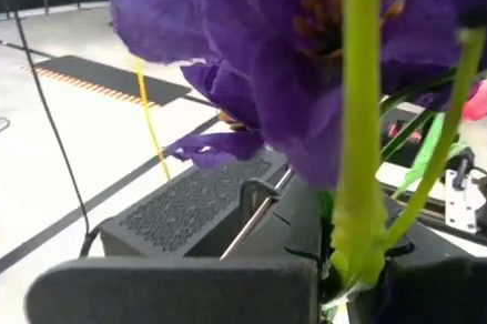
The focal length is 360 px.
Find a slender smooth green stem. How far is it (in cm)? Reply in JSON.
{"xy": [474, 34], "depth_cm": 6.5}
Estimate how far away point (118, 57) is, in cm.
388.2
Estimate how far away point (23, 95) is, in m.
2.836
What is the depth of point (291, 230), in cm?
6.8
